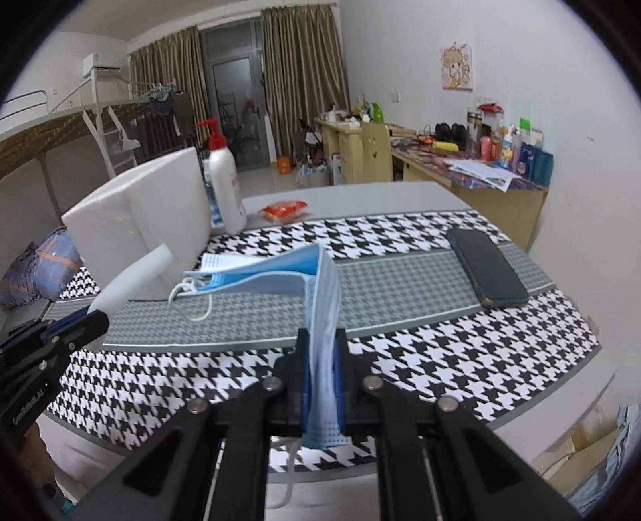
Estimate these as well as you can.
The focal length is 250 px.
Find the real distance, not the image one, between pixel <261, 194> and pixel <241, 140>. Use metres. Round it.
1.50
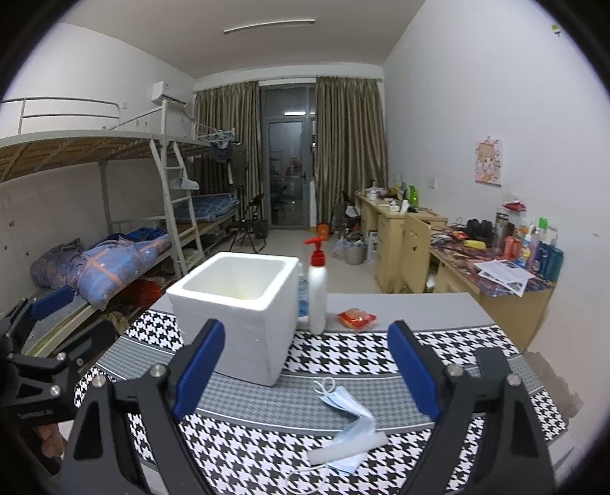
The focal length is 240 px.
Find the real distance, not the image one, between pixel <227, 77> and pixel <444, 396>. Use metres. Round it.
4.69
